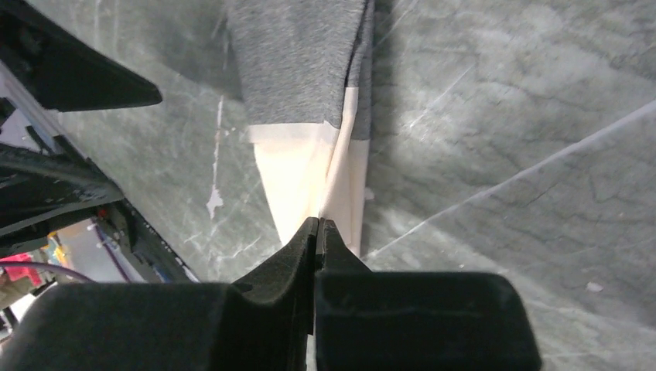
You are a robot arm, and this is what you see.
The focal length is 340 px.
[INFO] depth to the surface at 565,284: 128 mm
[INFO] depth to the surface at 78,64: 190 mm
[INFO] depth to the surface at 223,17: 189 mm
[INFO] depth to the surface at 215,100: 221 mm
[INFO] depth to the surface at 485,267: 145 mm
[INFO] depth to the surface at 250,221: 249 mm
